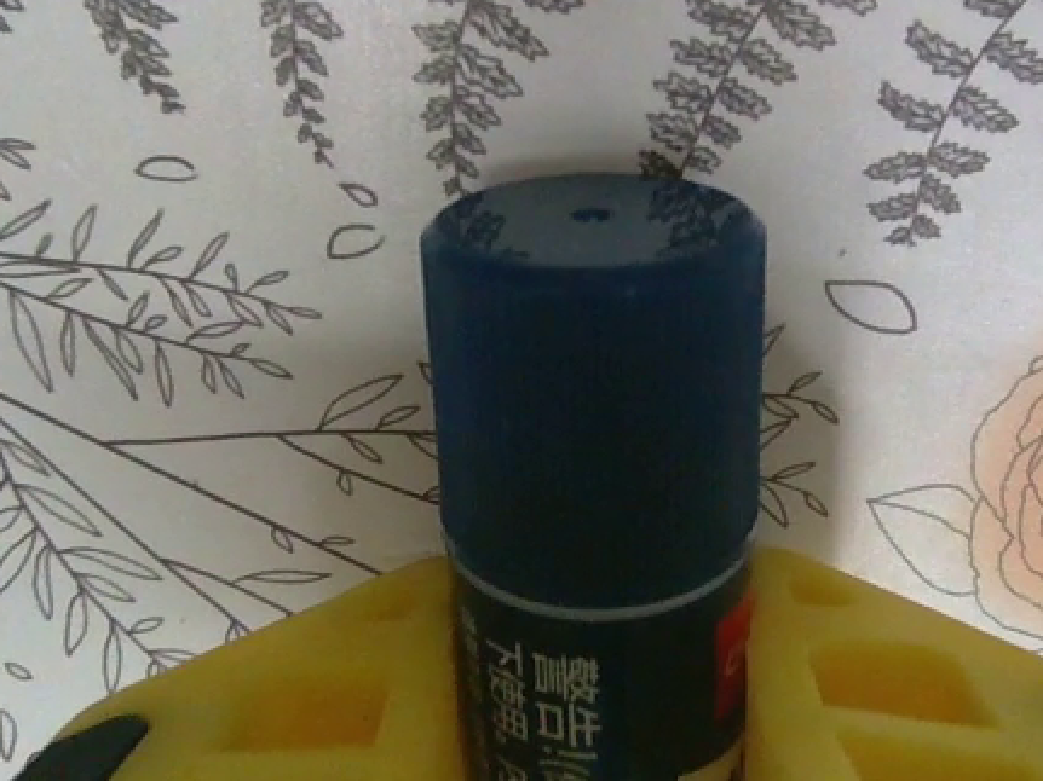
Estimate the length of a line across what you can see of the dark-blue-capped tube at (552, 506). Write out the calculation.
Physical size: about 2.4 cm
Endpoints: (441, 506), (756, 506)
Apparent size = 756 - 441 = 315 px
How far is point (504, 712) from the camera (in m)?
0.072
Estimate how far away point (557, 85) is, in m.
0.078
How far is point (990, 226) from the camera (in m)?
0.083
